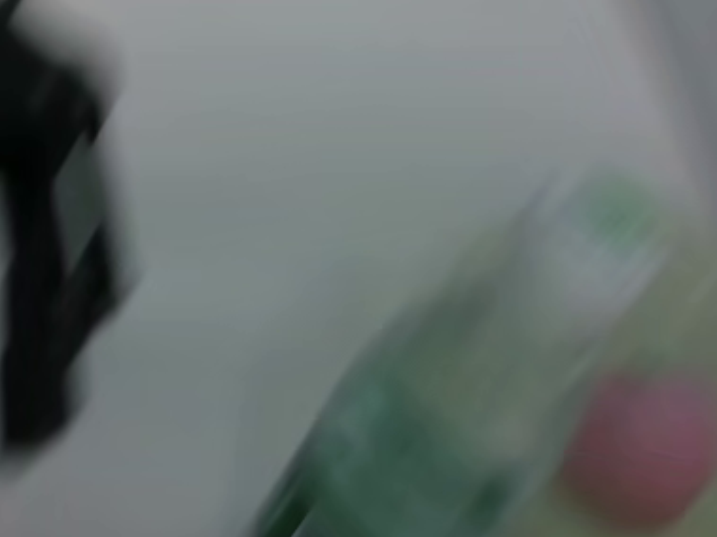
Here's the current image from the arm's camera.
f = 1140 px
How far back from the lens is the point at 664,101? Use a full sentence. The range from the camera to the point at 664,101 is 26.9 in.
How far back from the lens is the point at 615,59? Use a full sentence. The range from the camera to the point at 615,59 is 28.8 in.
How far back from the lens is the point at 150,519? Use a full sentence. The range from the camera to the point at 150,519 is 15.1 in.
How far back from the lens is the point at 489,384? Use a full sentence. The range from the camera to the point at 489,384 is 10.4 in.
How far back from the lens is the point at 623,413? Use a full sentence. The range from the camera to the point at 623,413 is 17.5 in.
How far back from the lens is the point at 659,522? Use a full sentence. The range from the camera to the point at 659,522 is 16.9 in.
